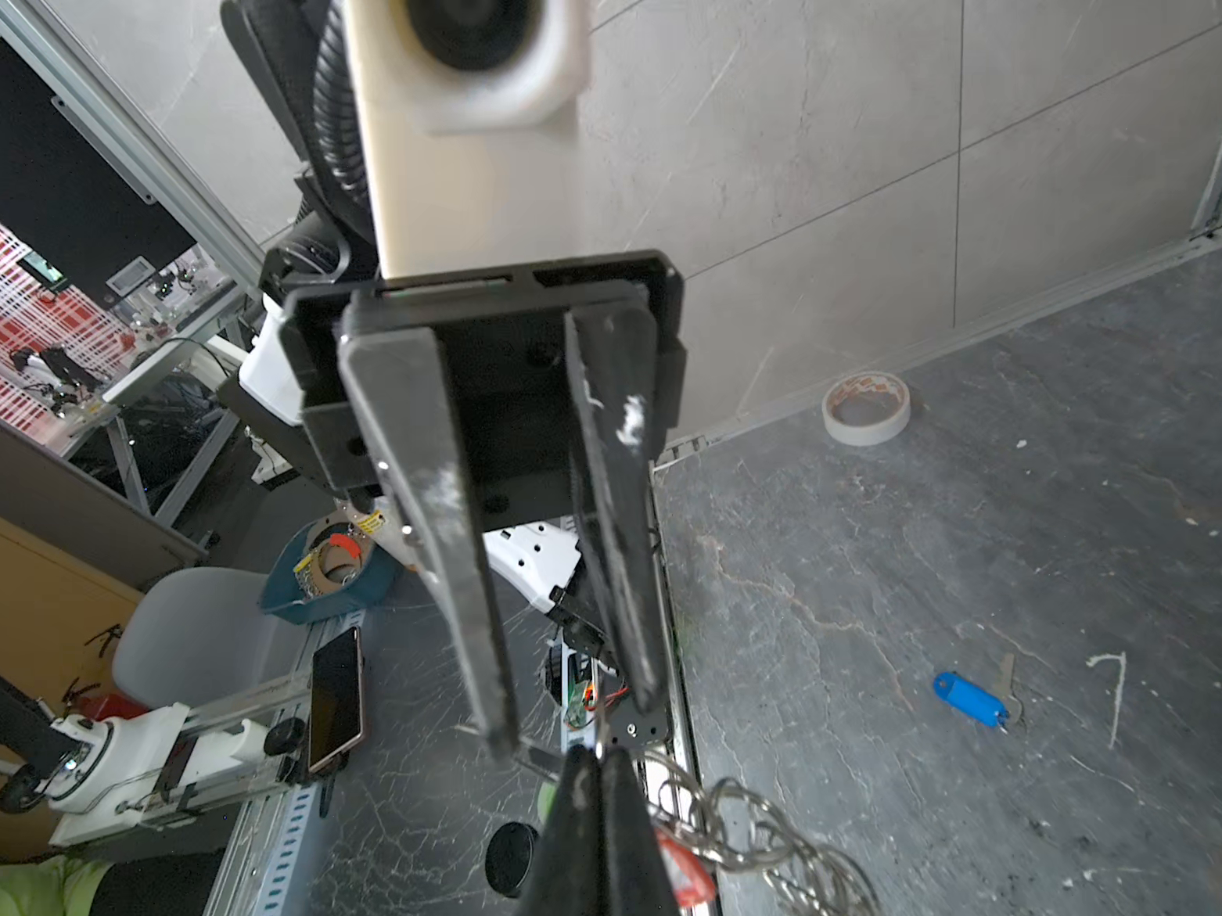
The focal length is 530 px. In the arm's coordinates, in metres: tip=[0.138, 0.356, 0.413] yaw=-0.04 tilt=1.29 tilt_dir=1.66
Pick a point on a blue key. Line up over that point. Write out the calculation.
Blue key: pixel (969, 698)
Spot straight below the gripper: below the picture
Offset right in the picture ≈ 0.150 m
Offset up in the picture ≈ 0.141 m
Picture right, in the arm's axes = (cos(yaw), sin(yaw)) = (cos(-0.04), sin(-0.04)) = (0.999, -0.040)
Picture up, in the arm's axes = (-sin(yaw), cos(yaw)) = (0.040, 0.999)
Move = offset right × picture right + offset up × picture up = 0.150 × (0.999, -0.040) + 0.141 × (0.040, 0.999) = (0.155, 0.135) m
Target = tip + move = (0.138, 0.356) + (0.155, 0.135) = (0.293, 0.491) m
Distance to move = √(0.155² + 0.135²) = 0.206 m
Already lined up (within 0.02 m)? 0.206 ≥ 0.02, so no
